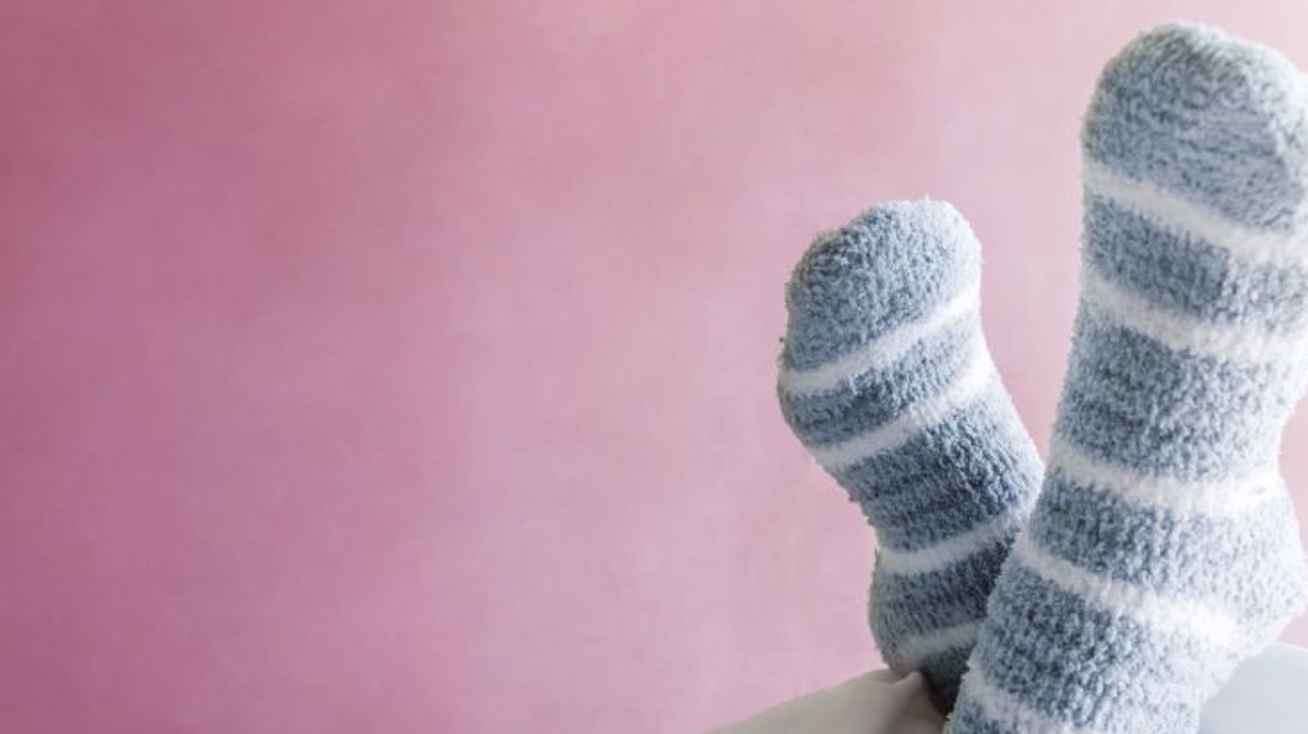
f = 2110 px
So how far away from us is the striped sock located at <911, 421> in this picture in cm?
92 cm.
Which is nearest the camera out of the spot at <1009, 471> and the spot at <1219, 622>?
The spot at <1219, 622>.
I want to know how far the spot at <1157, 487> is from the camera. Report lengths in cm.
79 cm.
